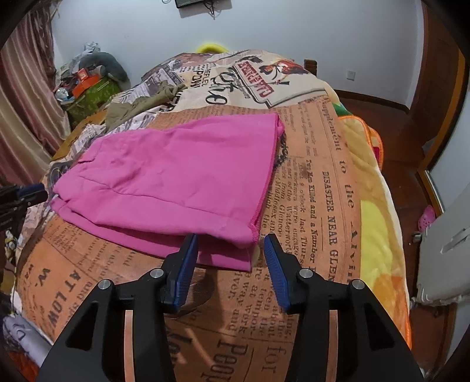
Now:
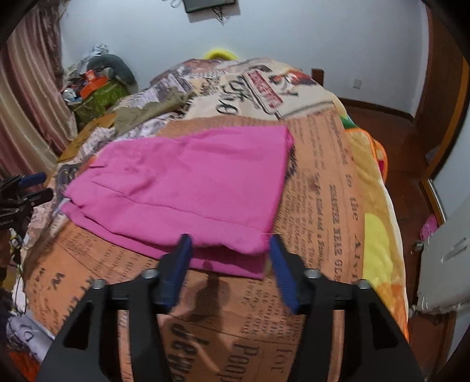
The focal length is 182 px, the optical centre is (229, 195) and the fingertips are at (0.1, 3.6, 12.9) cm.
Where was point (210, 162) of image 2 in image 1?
[196, 150]
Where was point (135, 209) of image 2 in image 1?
[119, 200]
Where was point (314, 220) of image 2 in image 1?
[306, 208]
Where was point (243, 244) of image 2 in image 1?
[229, 234]
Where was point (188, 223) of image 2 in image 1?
[171, 213]
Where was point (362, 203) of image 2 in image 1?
[358, 190]
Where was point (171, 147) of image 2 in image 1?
[158, 138]
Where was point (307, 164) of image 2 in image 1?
[299, 151]
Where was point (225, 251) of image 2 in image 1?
[208, 241]
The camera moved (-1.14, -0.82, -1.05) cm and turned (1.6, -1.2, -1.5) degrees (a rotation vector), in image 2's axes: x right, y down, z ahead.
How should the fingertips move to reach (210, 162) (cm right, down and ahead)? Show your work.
Match in image 1: (196, 150)
Lens distortion: small
Corrected for the turn = (196, 150) rotated by (-1.6, 1.2, 1.5) degrees = (201, 155)
Parallax in x = 201 - 210 = -9 px, too small to triangulate
Estimated depth ≈ 25.7 cm
Right of the camera = (x - centre x) × depth / focal length = (210 - 229) × 25.7 / 182 = -2.7 cm
Down from the camera = (y - centre y) × depth / focal length = (162 - 195) × 25.7 / 182 = -4.7 cm
From the fingertips = (right, down, depth) - fingertips = (-2.7, -4.7, 25.7) - (0.1, 3.6, 12.9) = (-2.8, -8.3, 12.8) cm
Between the fingers? no
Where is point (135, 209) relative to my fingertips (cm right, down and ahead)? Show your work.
Match in image 1: (119, 200)
Lens distortion: too large to triangulate
Estimated depth ≈ 19.6 cm
Right of the camera ≈ -11.3 cm
Down from the camera ≈ 1.7 cm
From the fingertips = (right, down, depth) - fingertips = (-11.3, 1.7, 19.6) - (0.1, 3.6, 12.9) = (-11.4, -1.9, 6.7) cm
Between the fingers? no
